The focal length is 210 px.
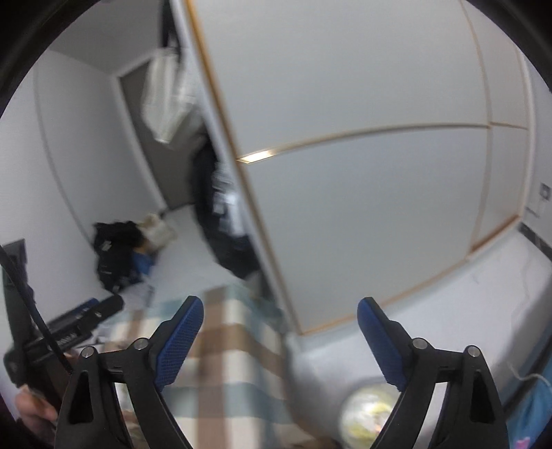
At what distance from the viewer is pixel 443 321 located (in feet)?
2.000

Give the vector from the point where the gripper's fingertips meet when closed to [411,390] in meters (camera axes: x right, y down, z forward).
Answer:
(0.041, 0.013, -0.082)

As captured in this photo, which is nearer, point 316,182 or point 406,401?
point 406,401

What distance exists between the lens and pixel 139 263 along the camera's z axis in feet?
4.267

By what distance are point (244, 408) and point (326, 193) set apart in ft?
1.309

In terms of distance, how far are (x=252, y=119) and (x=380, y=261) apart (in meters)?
0.463

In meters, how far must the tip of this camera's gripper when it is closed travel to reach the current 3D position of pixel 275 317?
0.551

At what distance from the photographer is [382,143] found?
35.4cm

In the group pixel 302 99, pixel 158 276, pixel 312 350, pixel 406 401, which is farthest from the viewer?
pixel 158 276

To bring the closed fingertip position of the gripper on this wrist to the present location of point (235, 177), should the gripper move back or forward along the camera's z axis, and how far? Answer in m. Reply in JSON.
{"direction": "forward", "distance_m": 0.216}

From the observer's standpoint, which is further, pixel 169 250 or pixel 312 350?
pixel 169 250

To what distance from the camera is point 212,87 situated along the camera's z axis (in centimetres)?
25.8

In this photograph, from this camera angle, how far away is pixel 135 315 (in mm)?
463

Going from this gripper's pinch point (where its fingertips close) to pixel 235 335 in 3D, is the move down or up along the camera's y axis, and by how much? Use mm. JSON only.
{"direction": "down", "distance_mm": 142}

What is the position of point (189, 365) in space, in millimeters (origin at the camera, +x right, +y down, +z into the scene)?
(-173, 238, 324)

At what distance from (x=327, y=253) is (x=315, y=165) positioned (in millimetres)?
204

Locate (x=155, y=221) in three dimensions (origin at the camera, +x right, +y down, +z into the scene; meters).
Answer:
(-1.117, -0.162, 1.638)

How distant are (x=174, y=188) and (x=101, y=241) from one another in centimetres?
139.5

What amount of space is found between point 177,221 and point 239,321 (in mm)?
2036

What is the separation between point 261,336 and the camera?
444 millimetres

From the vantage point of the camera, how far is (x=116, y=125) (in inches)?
61.20

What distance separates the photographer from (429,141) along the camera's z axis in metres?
0.363

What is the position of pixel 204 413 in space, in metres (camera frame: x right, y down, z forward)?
(-0.126, 0.282, 0.242)

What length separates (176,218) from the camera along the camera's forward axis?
2.189 metres

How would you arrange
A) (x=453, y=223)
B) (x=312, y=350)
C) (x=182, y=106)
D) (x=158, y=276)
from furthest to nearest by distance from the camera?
(x=158, y=276) → (x=312, y=350) → (x=453, y=223) → (x=182, y=106)

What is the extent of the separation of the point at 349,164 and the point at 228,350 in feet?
1.337
